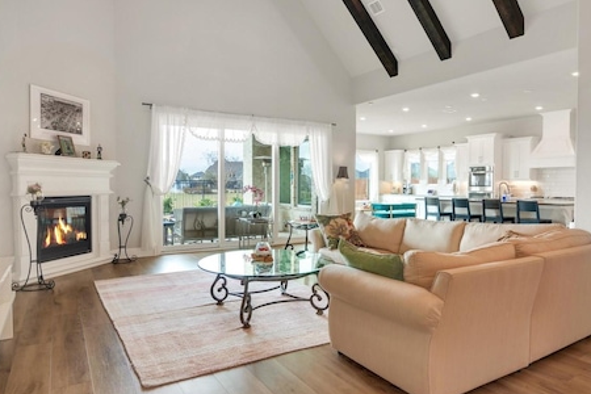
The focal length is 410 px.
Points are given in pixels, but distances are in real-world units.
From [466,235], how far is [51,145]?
16.3 ft

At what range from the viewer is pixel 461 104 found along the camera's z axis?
8.42 metres

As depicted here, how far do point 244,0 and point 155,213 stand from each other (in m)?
4.01

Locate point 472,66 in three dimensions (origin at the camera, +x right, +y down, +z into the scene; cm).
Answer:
(268, -199, 617)

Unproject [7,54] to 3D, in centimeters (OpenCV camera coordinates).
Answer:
(-333, -165, 472)

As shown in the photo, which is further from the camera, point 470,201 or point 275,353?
point 470,201

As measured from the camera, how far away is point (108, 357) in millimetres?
2893

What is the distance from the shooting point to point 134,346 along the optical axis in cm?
306

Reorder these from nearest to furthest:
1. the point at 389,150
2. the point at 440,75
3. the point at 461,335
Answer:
the point at 461,335, the point at 440,75, the point at 389,150

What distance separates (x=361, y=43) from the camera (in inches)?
301

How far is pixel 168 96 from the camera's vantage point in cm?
653

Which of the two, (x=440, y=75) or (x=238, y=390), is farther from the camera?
(x=440, y=75)

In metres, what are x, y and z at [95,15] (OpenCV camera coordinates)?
(-2.79, -2.54, 5.66)

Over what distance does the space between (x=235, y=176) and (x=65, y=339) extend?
4.46m

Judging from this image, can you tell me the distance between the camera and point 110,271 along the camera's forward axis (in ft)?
17.8

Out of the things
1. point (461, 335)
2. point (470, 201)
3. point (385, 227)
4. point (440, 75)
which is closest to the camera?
point (461, 335)

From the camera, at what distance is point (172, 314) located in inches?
147

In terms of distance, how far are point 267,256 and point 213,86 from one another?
4.09 metres

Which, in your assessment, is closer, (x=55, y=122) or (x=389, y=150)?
(x=55, y=122)

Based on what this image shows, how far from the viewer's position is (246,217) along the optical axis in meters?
7.45

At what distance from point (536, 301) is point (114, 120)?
18.7ft

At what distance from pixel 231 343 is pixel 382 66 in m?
6.16

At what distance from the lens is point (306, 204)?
8.34m
